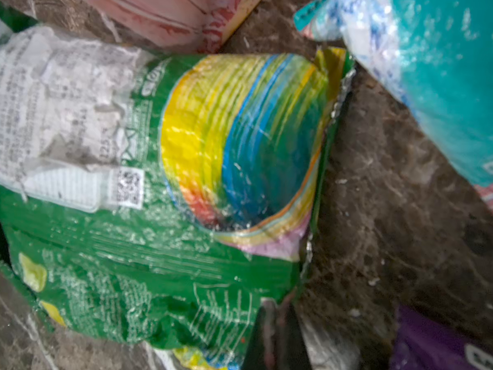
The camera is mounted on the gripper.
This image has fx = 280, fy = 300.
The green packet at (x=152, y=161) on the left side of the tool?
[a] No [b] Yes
b
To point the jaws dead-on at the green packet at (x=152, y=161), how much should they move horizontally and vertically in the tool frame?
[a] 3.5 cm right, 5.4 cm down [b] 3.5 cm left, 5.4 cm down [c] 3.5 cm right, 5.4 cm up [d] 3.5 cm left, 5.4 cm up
d
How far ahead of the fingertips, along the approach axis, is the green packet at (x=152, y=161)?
0.5 cm
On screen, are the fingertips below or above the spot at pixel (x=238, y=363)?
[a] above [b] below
a
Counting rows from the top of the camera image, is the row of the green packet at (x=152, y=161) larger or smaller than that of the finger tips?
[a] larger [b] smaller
b
